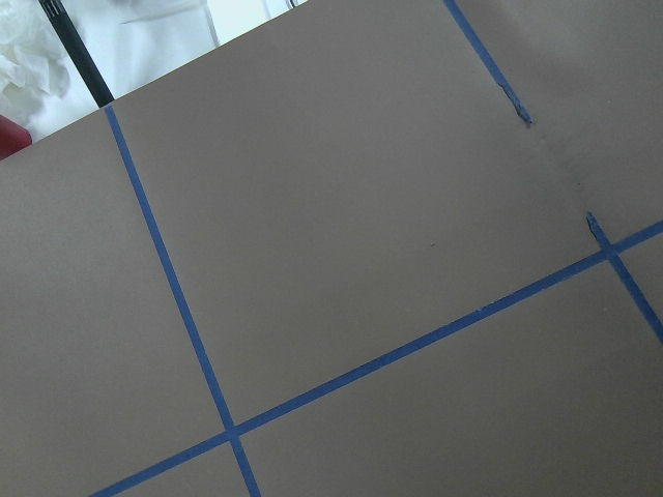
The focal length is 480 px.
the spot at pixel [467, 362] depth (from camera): 45.4 cm
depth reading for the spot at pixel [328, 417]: 46.2 cm
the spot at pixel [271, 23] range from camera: 55.9 cm
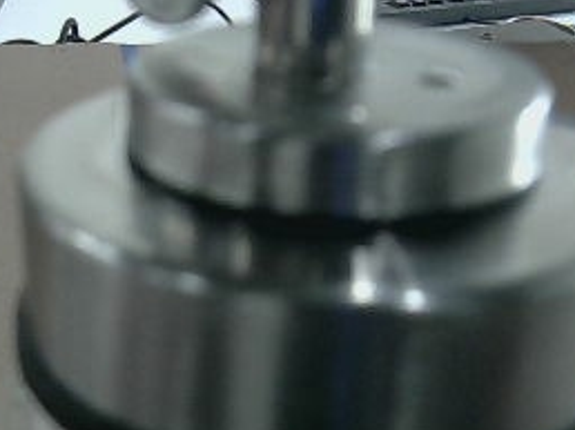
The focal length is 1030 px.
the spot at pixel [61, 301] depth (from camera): 29.4 cm
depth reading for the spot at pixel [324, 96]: 31.4 cm
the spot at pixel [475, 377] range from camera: 29.3 cm
